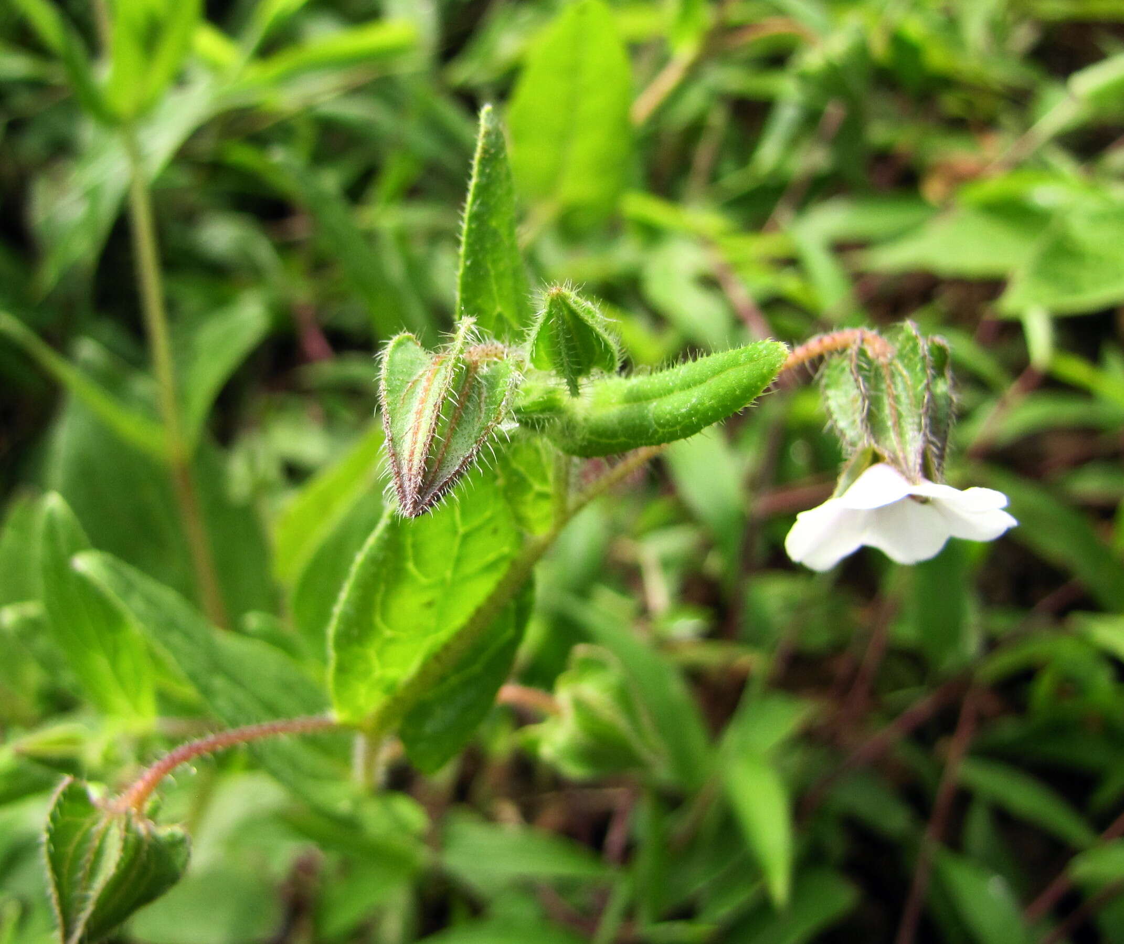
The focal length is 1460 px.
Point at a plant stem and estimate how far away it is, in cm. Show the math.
Position in the image: (169, 380)
Endpoints: (125, 130), (216, 623)
Apparent span = sqrt((216 - 125)^2 + (623 - 130)^2) = 501 px
Real span: about 5.5 cm
Distance from the camera = focal length * real span / apparent span = 1460 * 5.5 / 501 = 16.0 cm
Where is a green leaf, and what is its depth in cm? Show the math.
Position in the image: (653, 402)
Endpoints: (520, 422), (784, 361)
Apparent span = sqrt((784 - 520)^2 + (422 - 361)^2) = 271 px
Real span: about 1.8 cm
Distance from the camera = focal length * real span / apparent span = 1460 * 1.8 / 271 = 9.7 cm
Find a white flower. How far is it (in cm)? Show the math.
Position in the image: (895, 519)
Endpoints: (789, 532), (1005, 505)
Apparent span = sqrt((1005 - 789)^2 + (532 - 505)^2) = 218 px
Real span: about 1.6 cm
Distance from the camera = focal length * real span / apparent span = 1460 * 1.6 / 218 = 10.7 cm
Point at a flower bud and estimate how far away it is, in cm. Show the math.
Position in the image: (439, 411)
Endpoints: (404, 514), (469, 318)
Apparent span = sqrt((469 - 404)^2 + (514 - 318)^2) = 206 px
Real span: about 1.4 cm
Distance from the camera = focal length * real span / apparent span = 1460 * 1.4 / 206 = 9.9 cm
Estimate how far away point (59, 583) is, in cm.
13.6
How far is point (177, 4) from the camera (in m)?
0.156
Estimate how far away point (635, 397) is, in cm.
9.9
